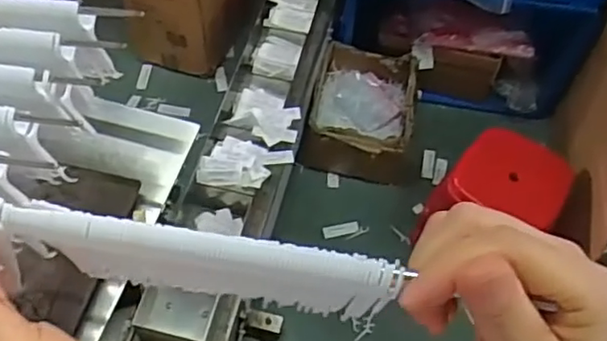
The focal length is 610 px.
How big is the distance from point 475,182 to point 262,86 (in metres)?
0.519

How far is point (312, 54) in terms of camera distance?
5.057 feet

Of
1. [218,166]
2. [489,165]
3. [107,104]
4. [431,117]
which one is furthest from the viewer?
[431,117]

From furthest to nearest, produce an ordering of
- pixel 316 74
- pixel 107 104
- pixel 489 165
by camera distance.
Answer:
pixel 316 74 → pixel 489 165 → pixel 107 104

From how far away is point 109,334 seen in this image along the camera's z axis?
3.661ft

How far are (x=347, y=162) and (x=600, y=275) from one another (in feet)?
4.575

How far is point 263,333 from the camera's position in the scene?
142.3 cm

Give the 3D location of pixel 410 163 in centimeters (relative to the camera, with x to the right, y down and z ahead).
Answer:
(30.0, -1.9, 171.0)

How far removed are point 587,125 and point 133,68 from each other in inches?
49.75

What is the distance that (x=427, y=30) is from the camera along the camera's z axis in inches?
66.23

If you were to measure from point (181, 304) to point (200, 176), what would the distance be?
25.0 centimetres

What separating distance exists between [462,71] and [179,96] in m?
0.847

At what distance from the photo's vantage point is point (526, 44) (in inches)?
66.63

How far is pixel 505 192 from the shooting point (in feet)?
4.466

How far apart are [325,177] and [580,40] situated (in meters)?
0.773

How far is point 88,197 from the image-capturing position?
1.438ft

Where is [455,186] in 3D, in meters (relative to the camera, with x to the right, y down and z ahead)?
(0.339, 0.037, 1.367)

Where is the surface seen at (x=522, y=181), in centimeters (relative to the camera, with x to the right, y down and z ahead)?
(48.3, 2.4, 135.0)

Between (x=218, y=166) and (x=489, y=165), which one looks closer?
(x=218, y=166)

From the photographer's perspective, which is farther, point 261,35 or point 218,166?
point 261,35

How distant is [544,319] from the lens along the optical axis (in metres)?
0.231

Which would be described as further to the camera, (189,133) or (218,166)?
(218,166)

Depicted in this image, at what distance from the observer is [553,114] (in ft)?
5.805
